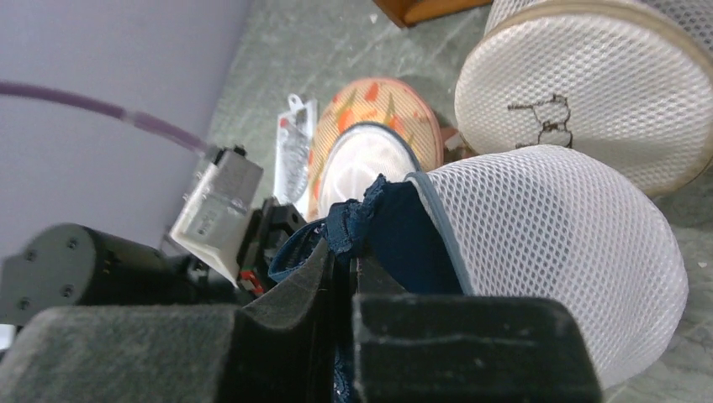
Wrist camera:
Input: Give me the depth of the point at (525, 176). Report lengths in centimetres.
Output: Roughly 17 centimetres from the viewpoint.
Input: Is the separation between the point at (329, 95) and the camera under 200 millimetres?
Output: no
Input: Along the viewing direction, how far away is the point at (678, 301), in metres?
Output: Close to 0.18 metres.
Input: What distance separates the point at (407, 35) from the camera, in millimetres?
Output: 446 millimetres, roughly.
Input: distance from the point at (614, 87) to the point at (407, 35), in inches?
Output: About 11 inches apart.
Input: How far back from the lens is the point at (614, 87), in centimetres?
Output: The point at (614, 87) sits about 21 centimetres away.
